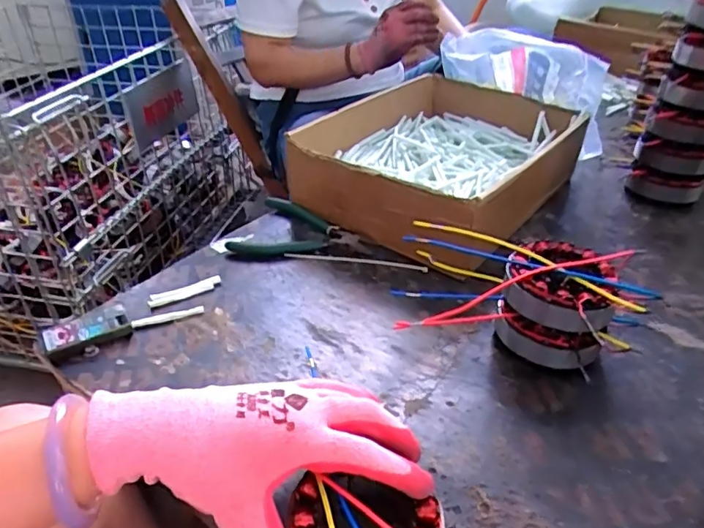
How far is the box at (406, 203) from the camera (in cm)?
69.3
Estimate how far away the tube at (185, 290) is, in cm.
51.9
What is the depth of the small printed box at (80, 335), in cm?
46.6
